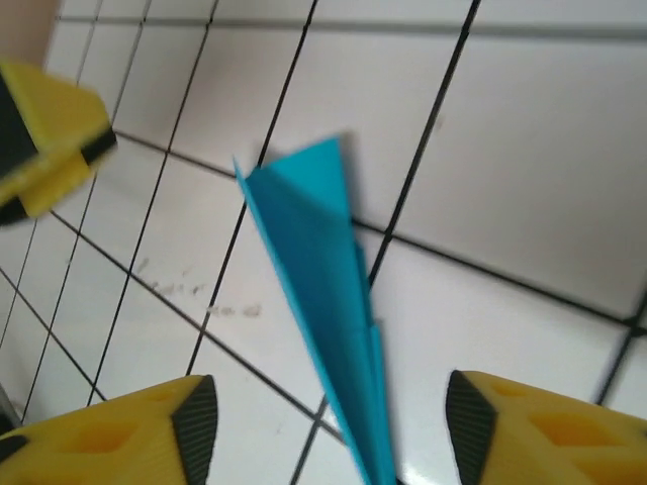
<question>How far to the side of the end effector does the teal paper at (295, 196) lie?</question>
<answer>Something like 0.7 in to the left.</answer>
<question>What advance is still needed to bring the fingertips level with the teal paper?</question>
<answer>I'd say 5.6 in.</answer>
